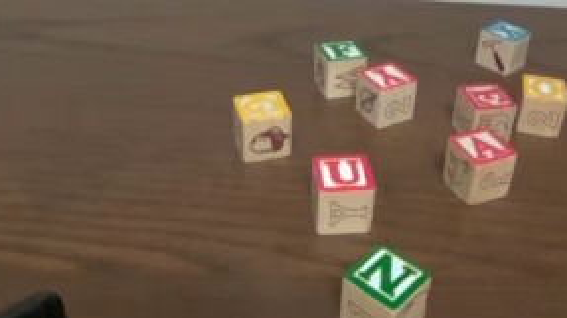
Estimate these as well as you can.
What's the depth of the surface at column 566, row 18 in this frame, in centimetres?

57.1 centimetres

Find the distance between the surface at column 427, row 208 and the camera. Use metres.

0.363 metres

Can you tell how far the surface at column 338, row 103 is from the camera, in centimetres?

44.9 centimetres

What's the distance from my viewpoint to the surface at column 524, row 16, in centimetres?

57.4 centimetres

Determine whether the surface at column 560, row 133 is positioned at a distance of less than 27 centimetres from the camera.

No

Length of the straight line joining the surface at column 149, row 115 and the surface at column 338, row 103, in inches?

5.0 inches

